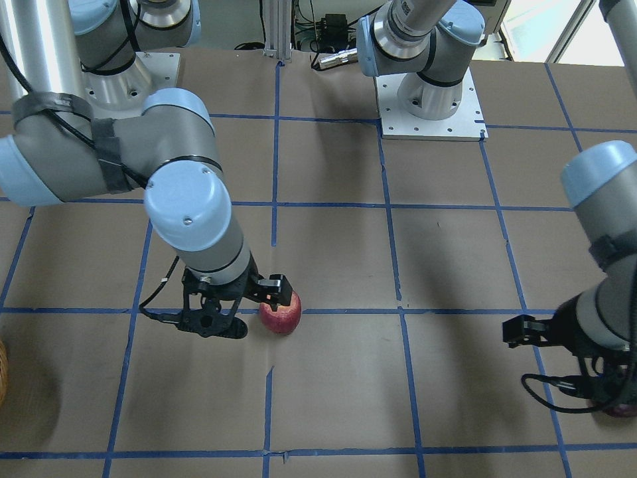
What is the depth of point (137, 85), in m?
1.046
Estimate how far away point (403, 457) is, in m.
0.740
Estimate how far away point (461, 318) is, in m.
0.864
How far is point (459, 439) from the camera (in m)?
0.760
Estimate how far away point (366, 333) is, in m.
0.839
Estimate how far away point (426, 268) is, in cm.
91.1
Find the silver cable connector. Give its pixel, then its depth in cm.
(330, 60), 117.5 cm
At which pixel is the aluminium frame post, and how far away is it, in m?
(277, 13), 1.090 m
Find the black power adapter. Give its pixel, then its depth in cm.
(332, 30), 223.6 cm
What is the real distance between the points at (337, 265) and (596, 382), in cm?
48.7
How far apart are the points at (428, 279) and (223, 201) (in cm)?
56.8
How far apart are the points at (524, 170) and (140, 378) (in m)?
0.907
